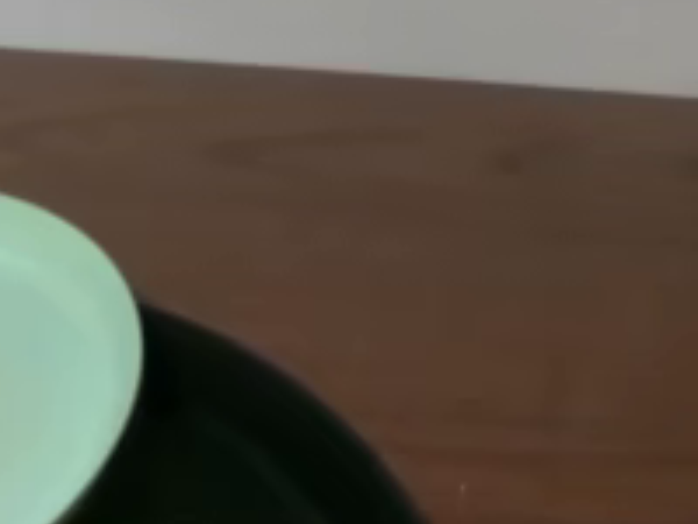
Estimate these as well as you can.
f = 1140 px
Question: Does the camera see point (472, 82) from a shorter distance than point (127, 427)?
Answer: no

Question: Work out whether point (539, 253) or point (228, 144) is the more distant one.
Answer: point (228, 144)

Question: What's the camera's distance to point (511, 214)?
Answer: 48.9 centimeters

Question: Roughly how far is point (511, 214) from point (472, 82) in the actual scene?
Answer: 13.8 centimeters

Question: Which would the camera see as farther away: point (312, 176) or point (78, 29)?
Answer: point (78, 29)

